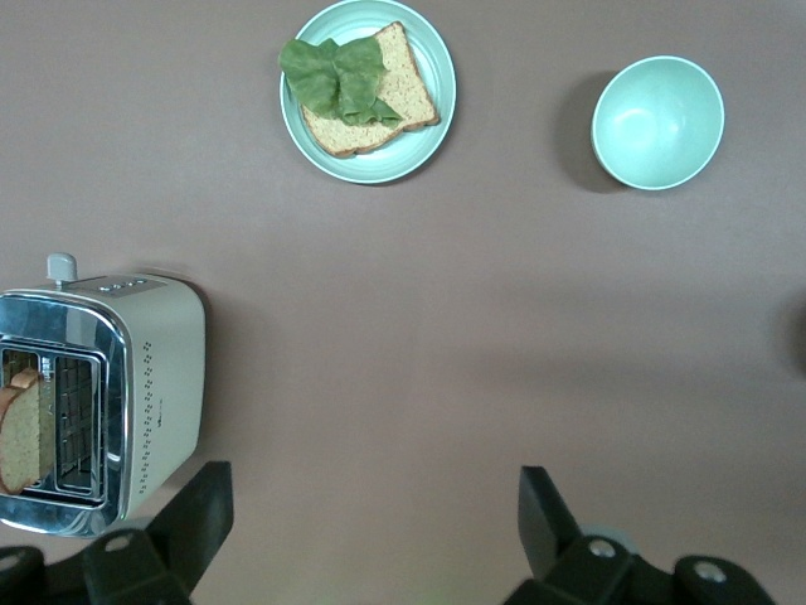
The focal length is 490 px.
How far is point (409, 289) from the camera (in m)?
0.609
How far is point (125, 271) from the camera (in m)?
0.625
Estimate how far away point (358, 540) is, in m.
0.673
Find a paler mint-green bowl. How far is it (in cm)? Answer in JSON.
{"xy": [659, 114], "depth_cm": 54.8}
